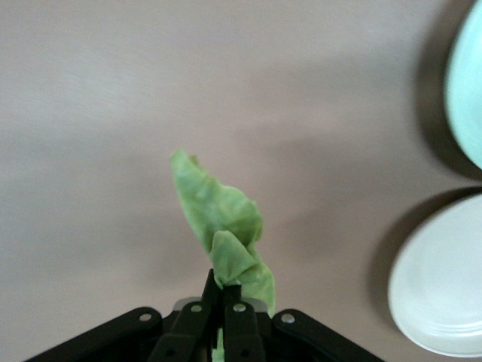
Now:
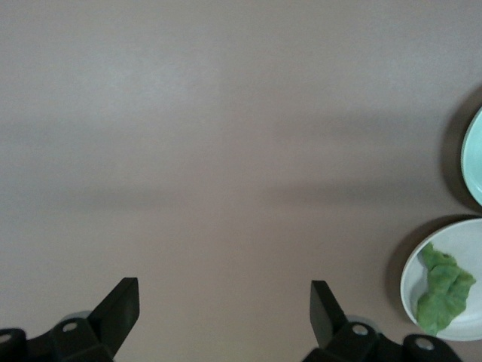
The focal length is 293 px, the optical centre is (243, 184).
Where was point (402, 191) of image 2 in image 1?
[369, 173]
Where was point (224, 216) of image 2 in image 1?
[129, 252]
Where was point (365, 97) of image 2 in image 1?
[284, 42]
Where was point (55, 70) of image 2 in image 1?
out of view
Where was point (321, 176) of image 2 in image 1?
[248, 173]
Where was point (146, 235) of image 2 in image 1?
[34, 295]
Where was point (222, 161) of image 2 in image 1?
[101, 178]
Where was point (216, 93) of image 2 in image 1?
[59, 81]
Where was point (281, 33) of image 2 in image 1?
out of view
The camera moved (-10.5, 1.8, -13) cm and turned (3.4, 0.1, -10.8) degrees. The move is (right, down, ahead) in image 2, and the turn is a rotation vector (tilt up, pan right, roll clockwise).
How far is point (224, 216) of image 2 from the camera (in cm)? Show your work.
Same point in image 1: (129, 252)
Lens distortion: small
Without the rotation = (129, 252) rotated by (-3.4, -0.1, 10.8) degrees = (114, 247)
Disparity in x = 114 − 224 = -110 px
Pixels from centre = 114 − 243 = -129 px
Depth = (focal length × move right − pixels from centre × move ahead) ÷ disparity = (293 × (-10.5) − (-129) × (-13)) ÷ (-110) = (-3076.5 − 1677) ÷ (-110) = -4753.5 ÷ (-110) = 43.2 cm
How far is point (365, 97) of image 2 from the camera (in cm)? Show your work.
Same point in image 1: (284, 42)
Lens distortion: small
Without the rotation = (284, 42) rotated by (-3.4, -0.1, 10.8) degrees = (306, 73)
Disparity in x = 306 − 365 = -59 px
Pixels from centre = 306 − 243 = 63 px
Depth = (focal length × move right − pixels from centre × move ahead) ÷ disparity = (293 × (-10.5) − 63 × (-13)) ÷ (-59) = (-3076.5 − (-819)) ÷ (-59) = -2257.5 ÷ (-59) = 38.3 cm
